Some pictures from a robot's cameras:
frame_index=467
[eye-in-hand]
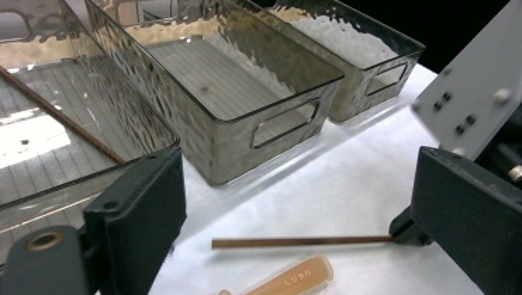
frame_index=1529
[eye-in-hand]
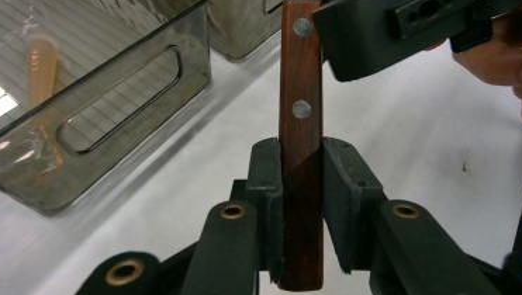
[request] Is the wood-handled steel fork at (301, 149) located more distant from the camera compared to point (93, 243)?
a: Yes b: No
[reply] b: No
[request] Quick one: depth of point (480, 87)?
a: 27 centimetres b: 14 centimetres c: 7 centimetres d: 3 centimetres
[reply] a: 27 centimetres
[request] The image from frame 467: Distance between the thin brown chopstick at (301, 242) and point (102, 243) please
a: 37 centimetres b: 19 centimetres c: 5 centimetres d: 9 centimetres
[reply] b: 19 centimetres
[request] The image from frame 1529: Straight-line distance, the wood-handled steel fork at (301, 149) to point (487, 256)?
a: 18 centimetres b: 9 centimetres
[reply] a: 18 centimetres
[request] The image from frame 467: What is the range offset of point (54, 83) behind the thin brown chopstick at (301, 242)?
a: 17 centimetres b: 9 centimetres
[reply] b: 9 centimetres
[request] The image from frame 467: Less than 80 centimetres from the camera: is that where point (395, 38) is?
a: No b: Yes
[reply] b: Yes
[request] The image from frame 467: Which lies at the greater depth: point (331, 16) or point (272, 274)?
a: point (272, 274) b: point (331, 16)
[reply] b: point (331, 16)
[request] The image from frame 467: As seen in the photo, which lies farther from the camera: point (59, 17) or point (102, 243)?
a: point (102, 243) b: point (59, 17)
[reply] b: point (59, 17)
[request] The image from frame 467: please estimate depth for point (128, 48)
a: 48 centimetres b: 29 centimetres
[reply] b: 29 centimetres
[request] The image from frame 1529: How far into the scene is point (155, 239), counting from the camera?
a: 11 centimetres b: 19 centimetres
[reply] b: 19 centimetres
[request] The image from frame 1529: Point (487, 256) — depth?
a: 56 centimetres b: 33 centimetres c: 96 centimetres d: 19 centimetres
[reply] d: 19 centimetres
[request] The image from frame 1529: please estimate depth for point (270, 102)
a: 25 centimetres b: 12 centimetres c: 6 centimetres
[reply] a: 25 centimetres
